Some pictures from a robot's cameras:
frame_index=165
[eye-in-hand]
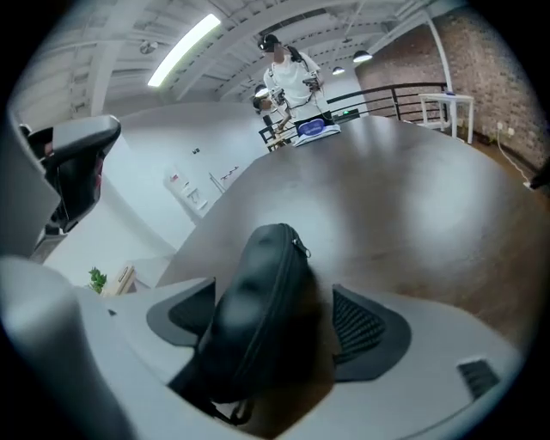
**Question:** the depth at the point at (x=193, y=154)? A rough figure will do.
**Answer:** 2.5 meters

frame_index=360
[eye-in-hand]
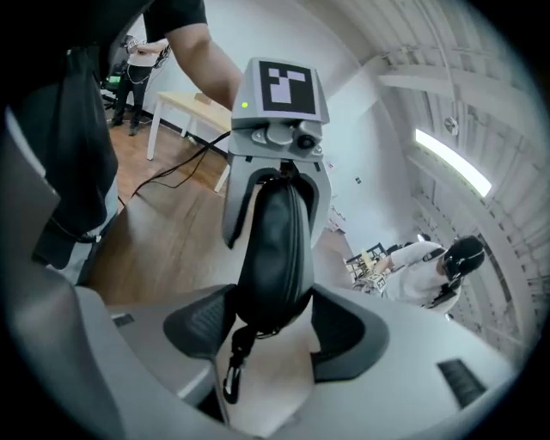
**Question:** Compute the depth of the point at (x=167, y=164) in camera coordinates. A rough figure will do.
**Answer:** 1.4 meters

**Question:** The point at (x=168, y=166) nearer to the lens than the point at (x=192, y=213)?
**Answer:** no

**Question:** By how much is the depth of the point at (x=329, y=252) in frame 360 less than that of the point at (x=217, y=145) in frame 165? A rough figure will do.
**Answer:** 2.3 meters

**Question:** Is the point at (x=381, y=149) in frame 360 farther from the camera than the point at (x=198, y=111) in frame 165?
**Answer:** no

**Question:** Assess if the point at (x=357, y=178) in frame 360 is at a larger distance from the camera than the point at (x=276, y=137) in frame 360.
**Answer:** yes

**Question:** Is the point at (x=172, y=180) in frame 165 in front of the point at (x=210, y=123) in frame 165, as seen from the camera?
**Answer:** yes

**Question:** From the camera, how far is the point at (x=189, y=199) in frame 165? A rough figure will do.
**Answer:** 2.0 meters

